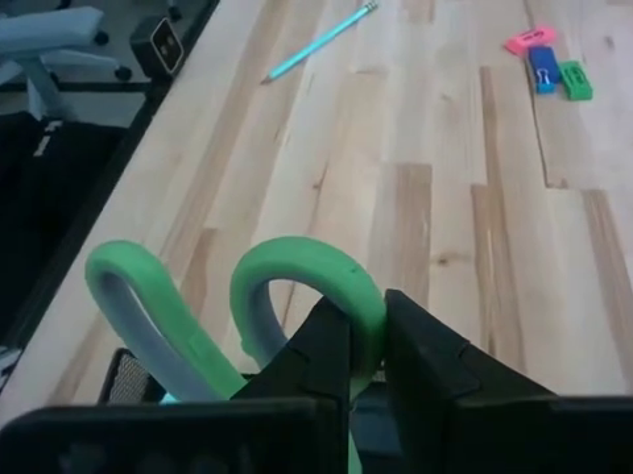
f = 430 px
<question>Is the pink eraser closest to the left or right edge of the photo?</question>
<answer>right</answer>
<question>From the wrist camera's view, on which side of the gripper, right or left, could another object sit while sharing the pink eraser's side?</question>
<answer>right</answer>
